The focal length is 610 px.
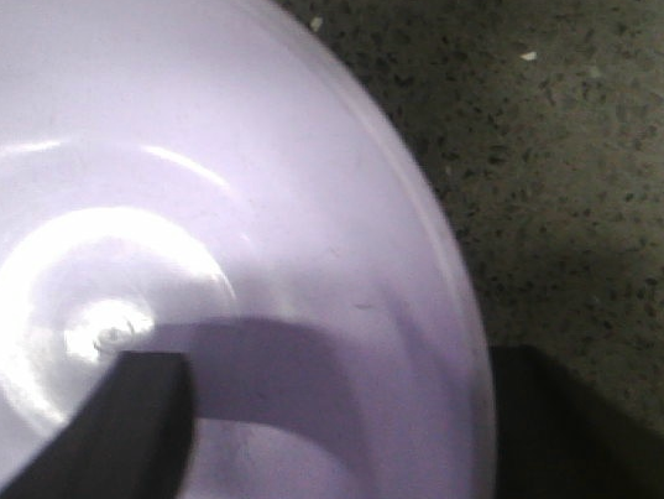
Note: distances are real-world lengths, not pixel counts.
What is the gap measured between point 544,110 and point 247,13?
0.243 ft

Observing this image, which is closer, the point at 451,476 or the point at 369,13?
the point at 451,476

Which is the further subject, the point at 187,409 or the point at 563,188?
the point at 563,188

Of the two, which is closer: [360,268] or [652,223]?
[360,268]

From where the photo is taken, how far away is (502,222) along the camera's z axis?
0.14 m

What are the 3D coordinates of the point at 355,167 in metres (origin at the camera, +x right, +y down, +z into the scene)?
(0.004, -0.013, 0.097)

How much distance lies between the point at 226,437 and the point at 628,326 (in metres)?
0.09

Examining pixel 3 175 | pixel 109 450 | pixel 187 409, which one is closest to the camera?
pixel 109 450

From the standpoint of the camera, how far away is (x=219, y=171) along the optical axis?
0.12 m

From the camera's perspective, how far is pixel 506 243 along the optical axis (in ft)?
0.45

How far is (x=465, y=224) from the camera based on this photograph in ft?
0.45

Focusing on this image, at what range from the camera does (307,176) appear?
0.11m

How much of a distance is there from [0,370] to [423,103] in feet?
0.35

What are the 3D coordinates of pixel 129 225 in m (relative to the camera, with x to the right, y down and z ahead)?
(-0.043, -0.005, 0.130)

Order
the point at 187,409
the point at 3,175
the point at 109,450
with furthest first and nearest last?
the point at 3,175, the point at 187,409, the point at 109,450

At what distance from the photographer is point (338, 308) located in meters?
0.12

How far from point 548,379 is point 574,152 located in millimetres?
62

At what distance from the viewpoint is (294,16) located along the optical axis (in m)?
0.13

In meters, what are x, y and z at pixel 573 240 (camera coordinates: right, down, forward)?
(0.053, -0.002, 0.136)

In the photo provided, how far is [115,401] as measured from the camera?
0.09 metres

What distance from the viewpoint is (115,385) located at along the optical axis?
0.09 m

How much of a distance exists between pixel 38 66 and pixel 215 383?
0.233 ft

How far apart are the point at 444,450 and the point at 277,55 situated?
6.3 cm
